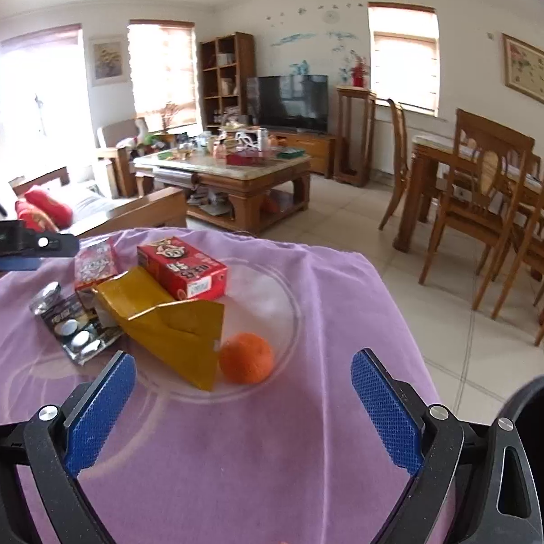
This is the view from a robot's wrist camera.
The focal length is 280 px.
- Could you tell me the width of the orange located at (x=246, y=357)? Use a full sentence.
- The true width of the orange located at (x=246, y=357) is 3.8 cm.
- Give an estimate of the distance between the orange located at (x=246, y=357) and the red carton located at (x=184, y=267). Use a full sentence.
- Measured in 3D, the distance from the orange located at (x=246, y=357) to the red carton located at (x=184, y=267) is 10.5 cm.
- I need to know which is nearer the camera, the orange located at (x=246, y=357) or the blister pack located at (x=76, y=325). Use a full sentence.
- The nearer to the camera, of the orange located at (x=246, y=357) and the blister pack located at (x=76, y=325), is the orange.
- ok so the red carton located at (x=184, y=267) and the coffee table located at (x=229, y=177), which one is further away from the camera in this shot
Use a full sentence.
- Checking the red carton located at (x=184, y=267) against the coffee table located at (x=229, y=177), the farther from the camera turns out to be the coffee table.
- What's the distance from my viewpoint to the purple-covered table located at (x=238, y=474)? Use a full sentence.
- From the lens, the purple-covered table located at (x=238, y=474) is about 13.2 cm away.
